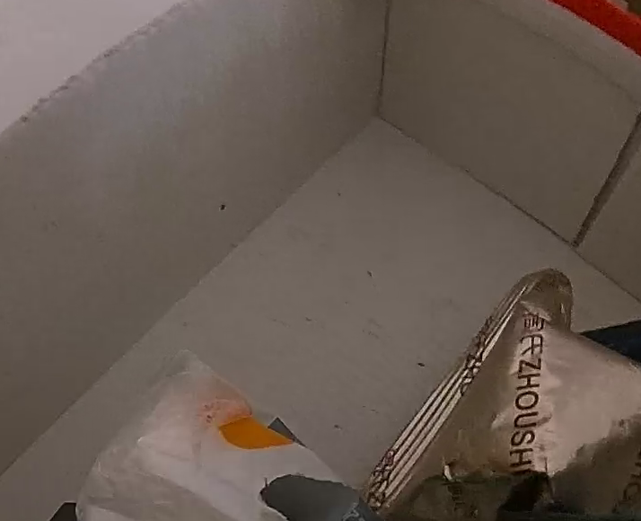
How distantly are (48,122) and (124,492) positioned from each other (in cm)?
8.6

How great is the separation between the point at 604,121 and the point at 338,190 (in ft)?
0.354

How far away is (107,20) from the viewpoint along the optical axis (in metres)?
0.332

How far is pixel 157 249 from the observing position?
0.209m

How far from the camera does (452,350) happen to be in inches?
9.15

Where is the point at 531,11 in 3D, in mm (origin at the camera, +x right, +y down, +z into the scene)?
(68, -79, 195)

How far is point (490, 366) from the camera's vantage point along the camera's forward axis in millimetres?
166

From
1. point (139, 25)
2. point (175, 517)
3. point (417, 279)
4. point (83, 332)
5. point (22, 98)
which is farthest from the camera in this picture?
point (139, 25)

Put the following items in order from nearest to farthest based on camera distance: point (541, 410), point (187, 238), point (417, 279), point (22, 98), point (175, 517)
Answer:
point (175, 517) → point (541, 410) → point (187, 238) → point (417, 279) → point (22, 98)

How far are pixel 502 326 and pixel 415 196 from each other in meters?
0.103

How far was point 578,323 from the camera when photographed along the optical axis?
0.241m

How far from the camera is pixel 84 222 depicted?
174 millimetres

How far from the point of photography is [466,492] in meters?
0.154

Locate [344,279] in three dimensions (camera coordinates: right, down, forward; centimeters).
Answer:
(0.9, 0.7, 24.5)

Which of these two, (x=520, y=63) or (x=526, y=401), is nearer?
(x=526, y=401)

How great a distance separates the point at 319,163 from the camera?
26.6 centimetres

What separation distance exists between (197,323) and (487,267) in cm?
11.0

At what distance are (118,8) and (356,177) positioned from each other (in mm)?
173

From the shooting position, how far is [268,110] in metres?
0.218

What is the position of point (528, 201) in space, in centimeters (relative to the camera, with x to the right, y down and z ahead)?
(8.3, -2.5, 25.8)

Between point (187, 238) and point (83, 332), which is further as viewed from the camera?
point (187, 238)

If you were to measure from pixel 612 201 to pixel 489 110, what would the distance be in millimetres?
55

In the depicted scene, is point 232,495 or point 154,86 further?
point 154,86
